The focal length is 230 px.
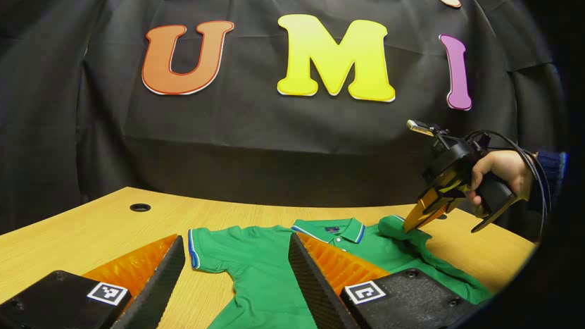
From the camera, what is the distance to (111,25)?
440mm

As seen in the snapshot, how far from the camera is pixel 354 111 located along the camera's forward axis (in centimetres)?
58.6

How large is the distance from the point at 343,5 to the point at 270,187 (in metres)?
0.69

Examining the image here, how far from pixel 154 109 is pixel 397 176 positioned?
2.482 ft

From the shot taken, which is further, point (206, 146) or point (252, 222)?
point (206, 146)

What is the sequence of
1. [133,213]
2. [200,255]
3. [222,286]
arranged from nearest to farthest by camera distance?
[222,286] < [200,255] < [133,213]

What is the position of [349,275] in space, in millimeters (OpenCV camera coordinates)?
(31, 61, 96)

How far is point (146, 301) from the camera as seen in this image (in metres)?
0.06

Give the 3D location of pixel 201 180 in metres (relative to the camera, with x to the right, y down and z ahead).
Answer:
(-0.251, 0.055, 0.590)

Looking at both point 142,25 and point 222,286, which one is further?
point 142,25

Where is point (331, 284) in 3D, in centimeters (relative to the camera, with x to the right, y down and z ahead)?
(2.1, 6.2, 9.0)

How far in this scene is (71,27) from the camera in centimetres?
32.4

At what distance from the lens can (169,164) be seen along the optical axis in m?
0.57

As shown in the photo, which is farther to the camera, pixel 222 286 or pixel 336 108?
pixel 336 108

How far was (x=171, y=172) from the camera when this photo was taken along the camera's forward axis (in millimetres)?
578

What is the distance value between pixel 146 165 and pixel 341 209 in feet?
1.93

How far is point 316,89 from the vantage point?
572mm

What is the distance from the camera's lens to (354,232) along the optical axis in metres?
0.45

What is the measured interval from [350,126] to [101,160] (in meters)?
0.79

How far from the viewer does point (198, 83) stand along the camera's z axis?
55.4cm

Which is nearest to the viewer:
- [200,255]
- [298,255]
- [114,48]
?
[298,255]

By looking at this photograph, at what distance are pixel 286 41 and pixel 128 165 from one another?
2.144 feet

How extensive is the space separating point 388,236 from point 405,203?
0.31 metres
